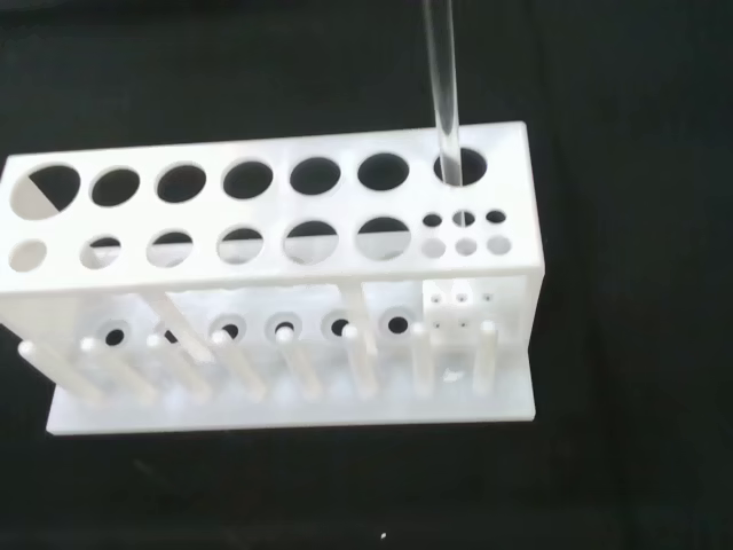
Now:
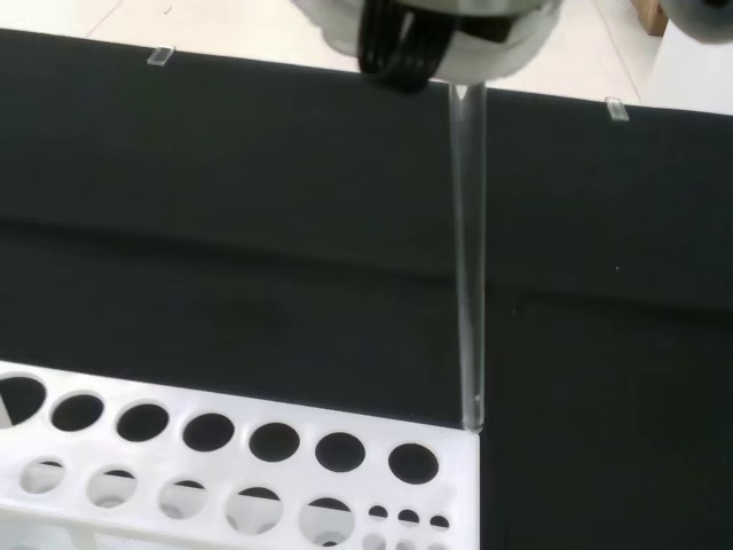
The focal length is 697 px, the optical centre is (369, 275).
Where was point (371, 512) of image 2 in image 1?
[425, 221]
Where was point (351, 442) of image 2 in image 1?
[393, 161]
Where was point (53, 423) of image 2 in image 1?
[98, 202]
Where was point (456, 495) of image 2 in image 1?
[509, 187]
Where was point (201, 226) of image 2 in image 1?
out of view
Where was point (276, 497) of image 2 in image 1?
[330, 227]
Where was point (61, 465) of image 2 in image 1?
[118, 239]
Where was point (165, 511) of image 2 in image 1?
[229, 261]
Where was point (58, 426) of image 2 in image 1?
[105, 205]
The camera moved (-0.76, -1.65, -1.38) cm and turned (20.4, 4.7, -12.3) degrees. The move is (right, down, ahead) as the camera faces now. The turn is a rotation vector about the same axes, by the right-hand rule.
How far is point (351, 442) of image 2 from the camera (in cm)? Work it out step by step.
Match in image 1: (393, 161)
Lens distortion: small
Without the rotation = (393, 161) rotated by (-20.4, -4.7, 12.3) degrees = (333, 412)
Shift in y = 412 - 442 = -30 px
Pixels from centre = 412 - 275 = 137 px
Depth = (focal length * move down - pixels from centre * move ahead) / shift = (697 * (-1.65) - 137 * (-1.38)) / (-30) = (-1150.05 - (-189.06)) / (-30) = -960.99 / (-30) = 32.0 cm
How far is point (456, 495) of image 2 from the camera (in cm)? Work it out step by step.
Match in image 1: (509, 187)
Lens distortion: small
Without the rotation = (509, 187) rotated by (-20.4, -4.7, 12.3) degrees = (442, 463)
Shift in y = 463 - 495 = -32 px
Pixels from centre = 463 - 275 = 188 px
Depth = (focal length * move down - pixels from centre * move ahead) / shift = (697 * (-1.65) - 188 * (-1.38)) / (-32) = (-1150.05 - (-259.44)) / (-32) = -890.61 / (-32) = 27.8 cm
